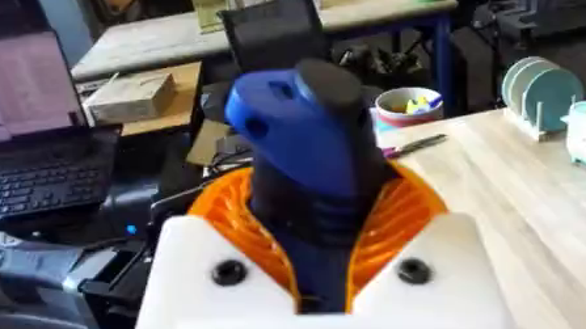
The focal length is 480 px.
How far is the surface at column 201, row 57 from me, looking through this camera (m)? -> Its depth is about 2.457 meters.
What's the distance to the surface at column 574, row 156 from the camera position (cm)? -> I'd say 81.7 centimeters.
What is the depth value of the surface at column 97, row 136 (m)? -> Maybe 1.199 meters.
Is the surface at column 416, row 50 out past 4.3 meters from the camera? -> no
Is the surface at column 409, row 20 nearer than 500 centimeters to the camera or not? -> yes
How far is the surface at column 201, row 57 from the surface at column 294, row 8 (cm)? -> Straight line: 53.7 centimeters.
